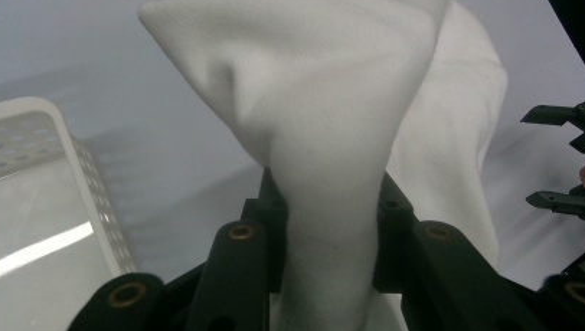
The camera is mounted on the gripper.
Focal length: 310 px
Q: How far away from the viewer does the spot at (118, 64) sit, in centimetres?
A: I'd estimate 28.4 centimetres.
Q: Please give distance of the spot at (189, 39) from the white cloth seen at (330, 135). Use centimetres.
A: Around 5.3 centimetres, point to point.
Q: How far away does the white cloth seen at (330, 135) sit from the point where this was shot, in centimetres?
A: It's roughly 7.7 centimetres from the lens.
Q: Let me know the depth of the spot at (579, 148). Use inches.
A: 12.5 inches or so.
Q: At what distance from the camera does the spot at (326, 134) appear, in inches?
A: It's about 3.0 inches away.
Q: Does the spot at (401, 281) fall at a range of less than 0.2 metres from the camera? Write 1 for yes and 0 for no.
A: 1
